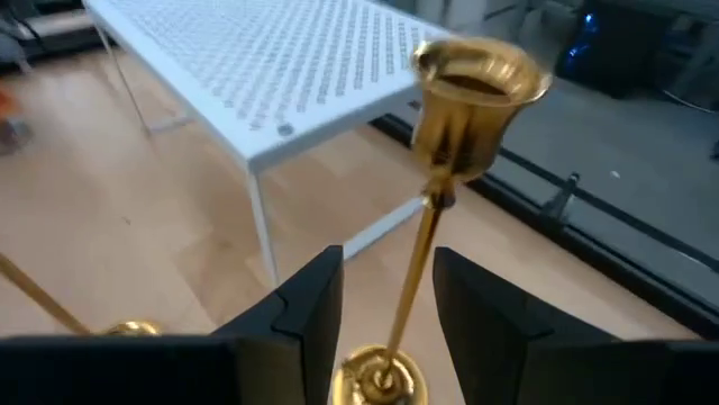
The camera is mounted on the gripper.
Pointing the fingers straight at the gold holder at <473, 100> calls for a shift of 19 mm right and 47 mm up.
